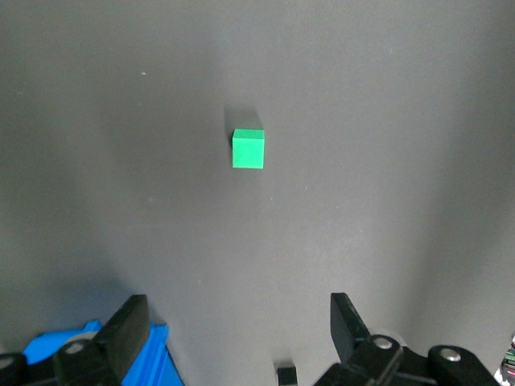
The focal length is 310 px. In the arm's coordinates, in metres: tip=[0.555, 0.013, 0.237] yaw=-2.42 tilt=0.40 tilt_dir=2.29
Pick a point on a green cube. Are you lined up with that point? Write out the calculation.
Green cube: pixel (247, 140)
Where the gripper would land: (249, 163)
Offset right in the image ~ -0.002 m
Offset up in the image ~ 0.027 m
Image right, in the arm's axes = (cos(yaw), sin(yaw)) = (cos(-2.42), sin(-2.42)) = (-0.751, -0.661)
Image up, in the arm's axes = (-sin(yaw), cos(yaw)) = (0.661, -0.751)
Move = offset right * image right + offset up * image up = -0.002 * (-0.751, -0.661) + 0.027 * (0.661, -0.751) = (0.019, -0.019) m
Target = tip + move = (0.555, 0.013) + (0.019, -0.019) = (0.574, -0.006) m
Length of the move = sqrt(0.019**2 + (-0.019)**2) = 0.027 m
Lined up (within 0.02 m)? 0.027 >= 0.02, so no
